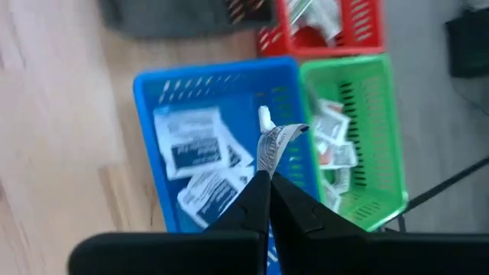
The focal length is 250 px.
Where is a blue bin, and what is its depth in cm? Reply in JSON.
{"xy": [238, 86], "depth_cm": 19.5}
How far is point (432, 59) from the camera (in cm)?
189.7
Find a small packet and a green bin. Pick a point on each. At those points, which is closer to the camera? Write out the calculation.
Small packet: at (215, 187), depth ≈ 20.0 cm
Green bin: at (350, 80), depth ≈ 25.6 cm
Depths: 20.0 < 25.6
Answer: small packet
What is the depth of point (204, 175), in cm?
19.5
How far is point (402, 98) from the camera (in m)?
1.73
